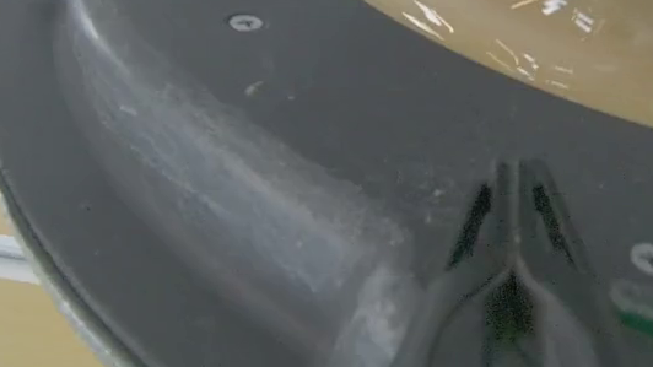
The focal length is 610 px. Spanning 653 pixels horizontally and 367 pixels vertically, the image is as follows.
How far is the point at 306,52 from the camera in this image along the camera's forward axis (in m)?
0.166

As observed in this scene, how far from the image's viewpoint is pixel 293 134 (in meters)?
0.142

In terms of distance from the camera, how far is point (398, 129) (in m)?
0.145

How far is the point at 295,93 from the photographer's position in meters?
0.153

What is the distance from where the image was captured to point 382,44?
17.0 centimetres
